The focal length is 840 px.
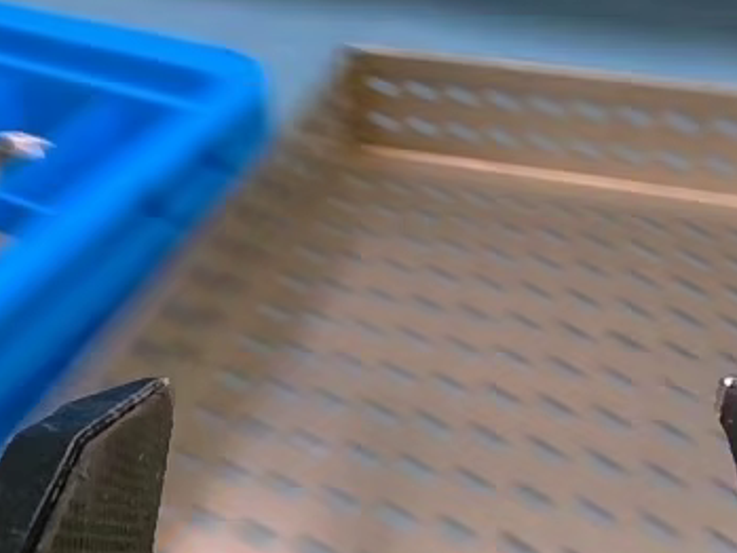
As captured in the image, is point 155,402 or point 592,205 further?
point 592,205

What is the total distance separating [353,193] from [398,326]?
0.07 meters

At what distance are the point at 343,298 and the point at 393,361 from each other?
32mm

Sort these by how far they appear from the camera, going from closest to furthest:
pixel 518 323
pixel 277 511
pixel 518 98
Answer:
pixel 277 511
pixel 518 323
pixel 518 98

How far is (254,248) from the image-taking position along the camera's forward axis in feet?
0.91

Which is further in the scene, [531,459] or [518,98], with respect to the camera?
[518,98]

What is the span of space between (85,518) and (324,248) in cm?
21.5

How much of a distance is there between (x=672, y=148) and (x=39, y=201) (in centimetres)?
21.4

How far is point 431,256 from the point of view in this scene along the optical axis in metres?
0.28

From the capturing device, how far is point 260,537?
0.662 feet

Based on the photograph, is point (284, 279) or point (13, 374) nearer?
point (13, 374)

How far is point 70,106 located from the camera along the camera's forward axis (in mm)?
308

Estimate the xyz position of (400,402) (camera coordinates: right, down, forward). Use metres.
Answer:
(0.009, 0.036, 0.233)

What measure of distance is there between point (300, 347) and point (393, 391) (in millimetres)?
33

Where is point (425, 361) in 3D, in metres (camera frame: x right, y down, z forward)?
(0.016, 0.025, 0.244)

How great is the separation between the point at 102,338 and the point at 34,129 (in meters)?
0.12

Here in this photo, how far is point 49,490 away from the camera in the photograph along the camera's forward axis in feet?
0.23

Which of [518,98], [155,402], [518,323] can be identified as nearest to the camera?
[155,402]

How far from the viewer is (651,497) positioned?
204 mm

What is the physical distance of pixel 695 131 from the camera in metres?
0.29

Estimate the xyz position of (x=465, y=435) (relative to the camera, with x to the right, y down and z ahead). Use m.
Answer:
(0.026, 0.043, 0.223)

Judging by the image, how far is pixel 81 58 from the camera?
1.005 feet

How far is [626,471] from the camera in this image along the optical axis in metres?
0.21
